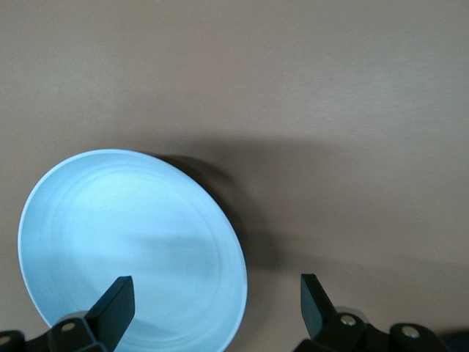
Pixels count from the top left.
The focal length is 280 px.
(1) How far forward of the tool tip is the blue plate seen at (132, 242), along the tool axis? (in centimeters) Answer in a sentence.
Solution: Projected onto the approach axis, the distance from the fingertips to the blue plate seen at (132, 242) comes to 9 cm.
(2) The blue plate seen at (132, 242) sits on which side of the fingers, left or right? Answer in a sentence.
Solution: The blue plate seen at (132, 242) is positioned to the gripper's left.
